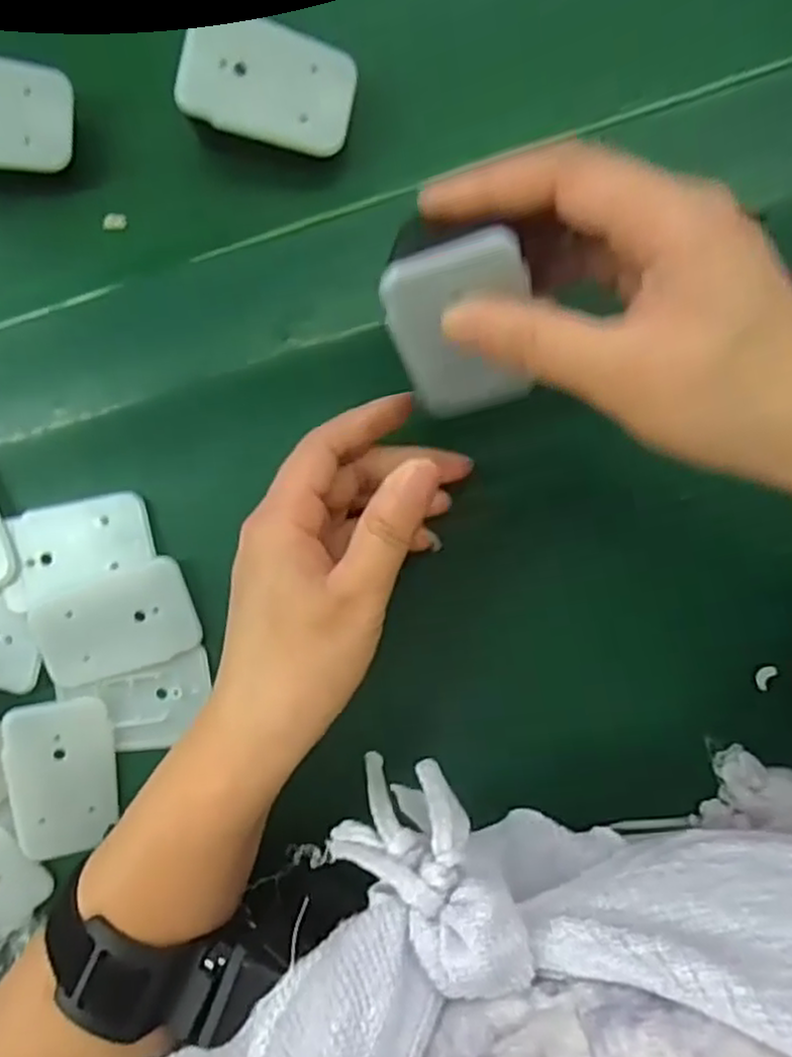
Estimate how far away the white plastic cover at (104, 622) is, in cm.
31.2
